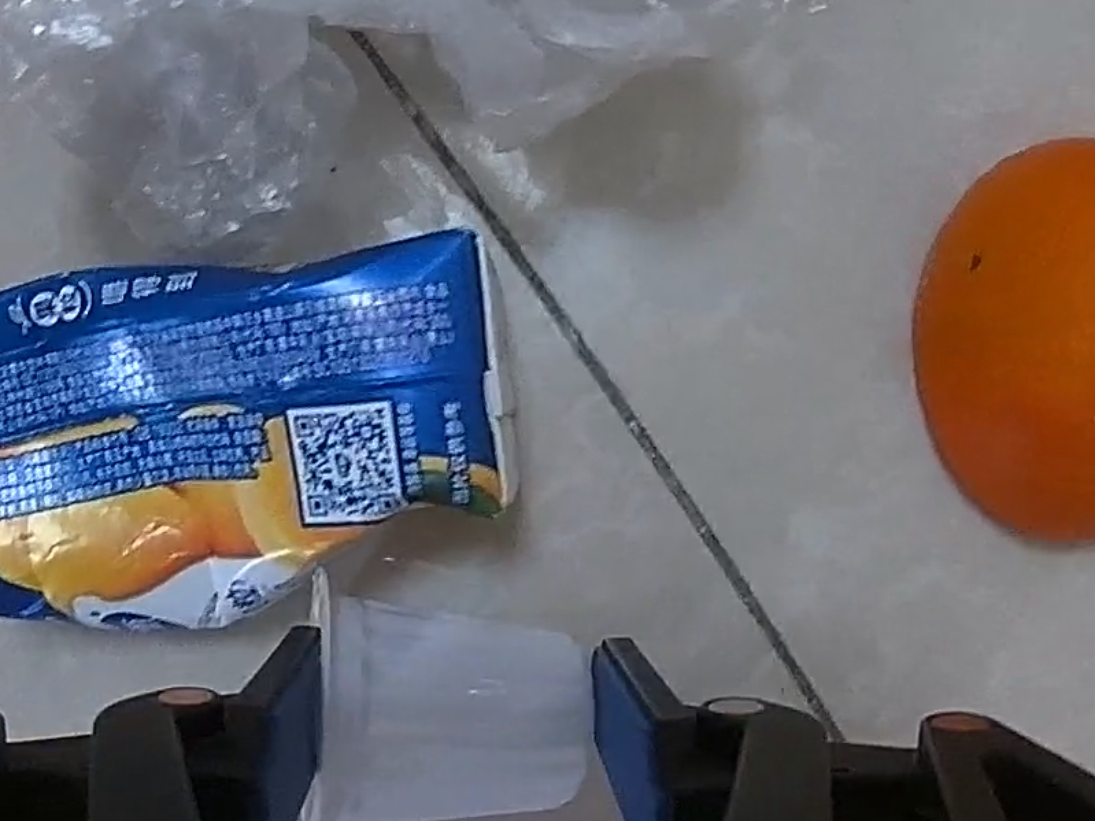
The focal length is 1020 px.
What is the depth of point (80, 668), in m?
0.189
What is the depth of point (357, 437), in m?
0.158
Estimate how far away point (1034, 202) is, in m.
0.160
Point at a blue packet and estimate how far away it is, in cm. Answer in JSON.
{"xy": [91, 443], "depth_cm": 15.5}
